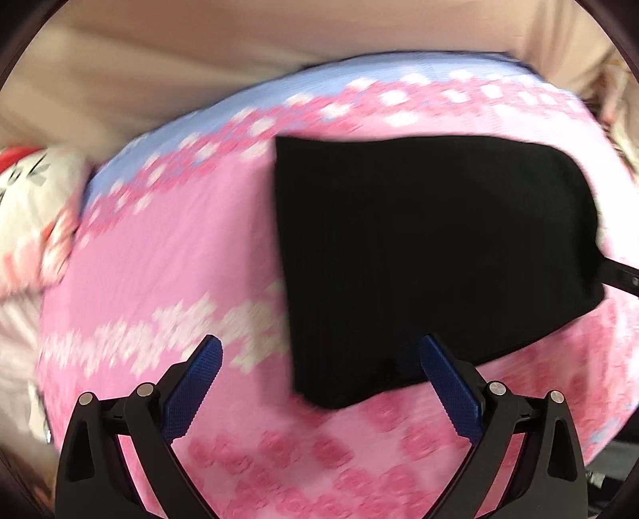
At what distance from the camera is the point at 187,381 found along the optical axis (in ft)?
0.25

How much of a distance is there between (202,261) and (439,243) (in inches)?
8.72

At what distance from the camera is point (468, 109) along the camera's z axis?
24.5 cm

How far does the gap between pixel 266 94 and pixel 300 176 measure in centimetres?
24.4

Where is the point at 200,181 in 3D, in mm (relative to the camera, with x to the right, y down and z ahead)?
(-155, -113, 279)

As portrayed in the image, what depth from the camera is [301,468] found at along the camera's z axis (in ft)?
0.47

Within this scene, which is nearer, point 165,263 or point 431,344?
point 431,344

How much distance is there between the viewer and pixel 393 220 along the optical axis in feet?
0.64

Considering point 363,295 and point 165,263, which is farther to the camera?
point 165,263

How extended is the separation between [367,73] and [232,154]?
0.26 meters

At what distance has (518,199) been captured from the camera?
0.18m

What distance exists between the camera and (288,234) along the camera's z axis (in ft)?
0.68

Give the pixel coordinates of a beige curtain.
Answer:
[279,52]

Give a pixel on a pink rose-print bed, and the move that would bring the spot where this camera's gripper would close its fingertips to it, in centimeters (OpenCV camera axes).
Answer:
(159, 248), offset (-19.4, -5.9, 12.2)

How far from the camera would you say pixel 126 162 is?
0.37 metres

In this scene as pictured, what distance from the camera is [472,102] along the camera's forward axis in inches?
9.84

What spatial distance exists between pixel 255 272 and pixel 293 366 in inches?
3.55

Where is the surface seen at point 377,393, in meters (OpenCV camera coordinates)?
(0.042, 0.090, 0.157)

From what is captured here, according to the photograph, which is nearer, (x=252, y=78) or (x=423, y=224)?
(x=423, y=224)
